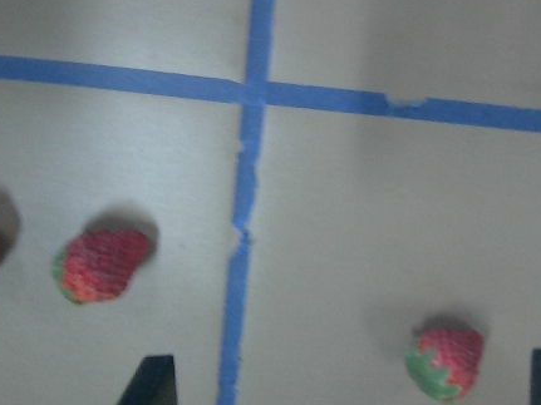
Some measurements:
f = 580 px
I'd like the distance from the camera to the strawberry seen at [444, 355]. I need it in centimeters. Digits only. 25.0
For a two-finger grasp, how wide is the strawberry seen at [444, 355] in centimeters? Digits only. 3.0
